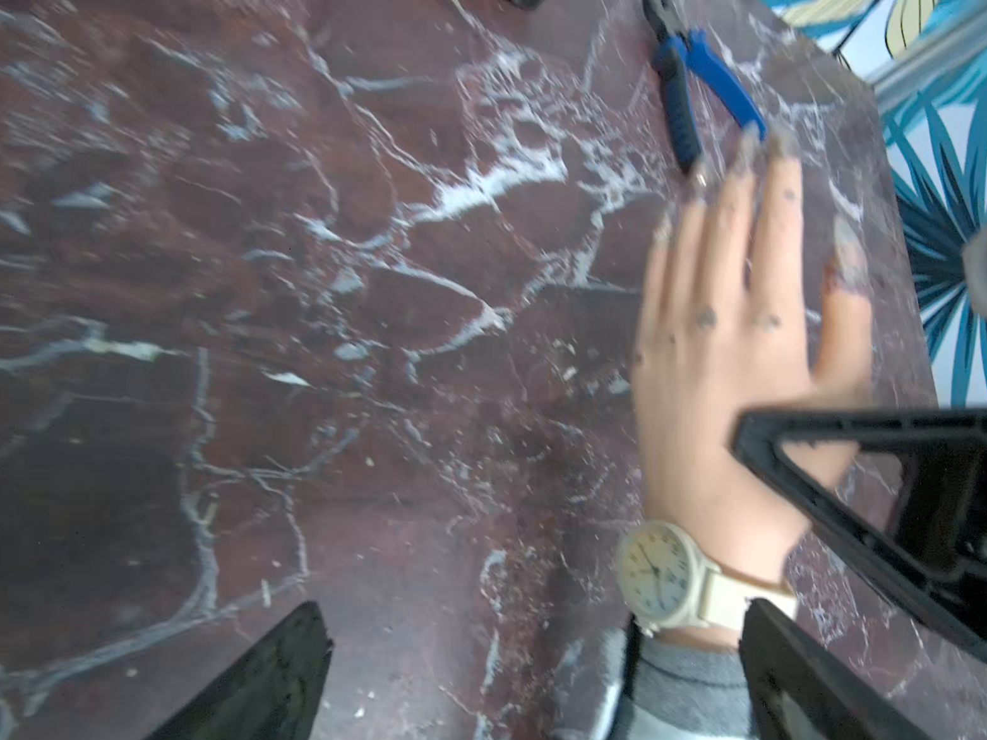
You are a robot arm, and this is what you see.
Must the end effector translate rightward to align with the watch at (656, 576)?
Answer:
Yes
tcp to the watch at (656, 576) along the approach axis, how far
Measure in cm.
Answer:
Roughly 4.9 centimetres.
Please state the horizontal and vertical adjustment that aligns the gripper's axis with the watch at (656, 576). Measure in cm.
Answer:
4.7 centimetres to the right, then 4.7 centimetres down.
